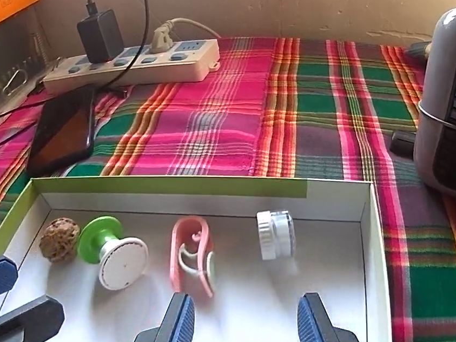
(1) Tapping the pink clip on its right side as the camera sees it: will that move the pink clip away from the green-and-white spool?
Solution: no
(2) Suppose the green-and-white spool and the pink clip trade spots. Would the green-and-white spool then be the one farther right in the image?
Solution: yes
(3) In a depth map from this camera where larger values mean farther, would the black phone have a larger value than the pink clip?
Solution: yes
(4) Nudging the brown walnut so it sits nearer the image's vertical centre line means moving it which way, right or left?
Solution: right
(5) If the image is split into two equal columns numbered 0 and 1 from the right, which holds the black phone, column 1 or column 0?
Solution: column 1
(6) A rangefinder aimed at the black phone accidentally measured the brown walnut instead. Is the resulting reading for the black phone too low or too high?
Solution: too low
